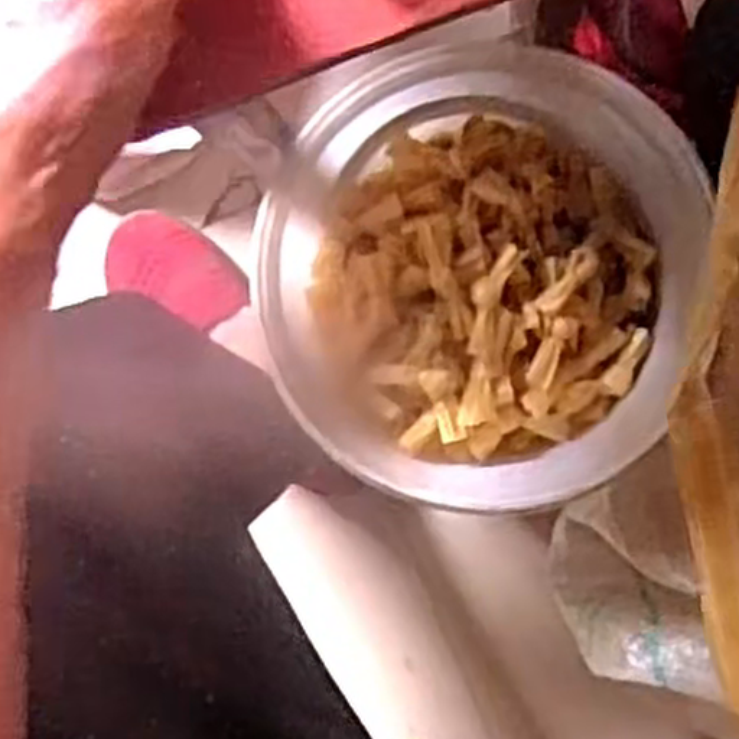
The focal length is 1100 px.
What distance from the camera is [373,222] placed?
666 mm

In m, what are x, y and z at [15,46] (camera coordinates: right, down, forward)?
(-0.087, -0.080, 0.265)

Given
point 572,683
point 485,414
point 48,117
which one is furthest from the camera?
point 572,683

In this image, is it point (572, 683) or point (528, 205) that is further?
point (572, 683)

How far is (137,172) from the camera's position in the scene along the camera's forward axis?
2.537 ft

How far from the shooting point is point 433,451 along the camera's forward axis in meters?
0.65

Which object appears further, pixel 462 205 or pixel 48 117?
pixel 462 205

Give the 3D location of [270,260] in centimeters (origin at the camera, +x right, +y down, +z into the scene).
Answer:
(-5.3, -5.9, 58.8)

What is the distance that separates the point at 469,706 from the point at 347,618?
0.10m

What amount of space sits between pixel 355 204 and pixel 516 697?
0.36 meters

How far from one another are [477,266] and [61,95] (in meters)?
0.40

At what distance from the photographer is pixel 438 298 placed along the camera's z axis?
63.9 cm

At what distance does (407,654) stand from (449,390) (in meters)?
0.24

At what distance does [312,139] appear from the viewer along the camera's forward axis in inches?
22.56

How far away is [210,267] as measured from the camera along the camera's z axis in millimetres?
749

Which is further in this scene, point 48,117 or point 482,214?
point 482,214

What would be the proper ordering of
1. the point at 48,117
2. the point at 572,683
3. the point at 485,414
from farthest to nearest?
the point at 572,683 > the point at 485,414 > the point at 48,117

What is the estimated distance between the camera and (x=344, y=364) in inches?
24.85

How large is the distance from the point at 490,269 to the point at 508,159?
7.8 cm

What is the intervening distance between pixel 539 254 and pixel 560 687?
29.9 centimetres

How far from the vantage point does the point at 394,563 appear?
2.552 feet

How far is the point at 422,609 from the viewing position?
781 mm

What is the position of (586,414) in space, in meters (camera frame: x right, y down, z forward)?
(0.133, 0.027, 0.674)
